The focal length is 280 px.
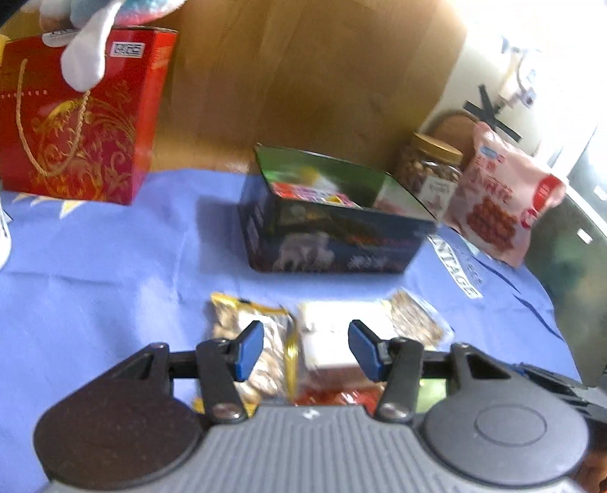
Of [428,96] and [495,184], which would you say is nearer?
[428,96]

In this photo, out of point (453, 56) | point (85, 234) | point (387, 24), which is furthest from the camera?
point (453, 56)

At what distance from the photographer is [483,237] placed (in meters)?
0.47

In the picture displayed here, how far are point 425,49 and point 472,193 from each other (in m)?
0.28

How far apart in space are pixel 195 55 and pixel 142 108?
0.438 ft

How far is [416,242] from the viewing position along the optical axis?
30.9cm

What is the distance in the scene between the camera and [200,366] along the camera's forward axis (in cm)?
7.7

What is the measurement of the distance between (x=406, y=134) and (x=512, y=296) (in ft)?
1.09

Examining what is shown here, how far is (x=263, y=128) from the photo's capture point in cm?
37.3

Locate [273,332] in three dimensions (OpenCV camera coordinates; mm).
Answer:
(-27, 52, 200)

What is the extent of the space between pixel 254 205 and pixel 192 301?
10.5 cm

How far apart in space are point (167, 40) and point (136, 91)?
0.08 metres

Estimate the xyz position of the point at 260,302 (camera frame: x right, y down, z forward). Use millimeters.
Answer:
(-43, 35, 233)

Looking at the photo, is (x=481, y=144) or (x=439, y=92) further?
(x=481, y=144)

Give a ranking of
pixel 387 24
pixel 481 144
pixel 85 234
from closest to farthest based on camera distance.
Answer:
1. pixel 85 234
2. pixel 387 24
3. pixel 481 144

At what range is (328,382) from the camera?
183 millimetres

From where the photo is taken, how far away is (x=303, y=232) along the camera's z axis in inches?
9.65

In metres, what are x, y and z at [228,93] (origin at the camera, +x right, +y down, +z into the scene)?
(-0.112, -0.226, 0.323)

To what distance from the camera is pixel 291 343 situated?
0.20m

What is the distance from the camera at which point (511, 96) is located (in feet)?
1.18

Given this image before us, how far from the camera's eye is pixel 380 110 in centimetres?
38.3

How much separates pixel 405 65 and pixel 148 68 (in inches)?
13.45
